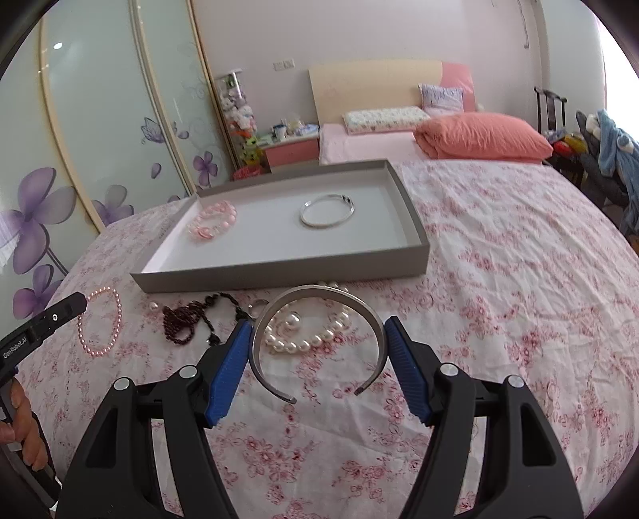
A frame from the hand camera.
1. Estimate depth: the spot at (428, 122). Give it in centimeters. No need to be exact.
About 107 centimeters.
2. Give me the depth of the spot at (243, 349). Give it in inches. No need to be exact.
Looks like 4 inches.
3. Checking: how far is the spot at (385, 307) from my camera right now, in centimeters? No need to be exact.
It's 19 centimeters away.
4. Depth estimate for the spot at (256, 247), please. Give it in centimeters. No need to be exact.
Somewhere near 27 centimeters.
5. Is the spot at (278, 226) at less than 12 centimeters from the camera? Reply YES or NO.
NO.
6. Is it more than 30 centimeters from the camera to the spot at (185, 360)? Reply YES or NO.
NO.
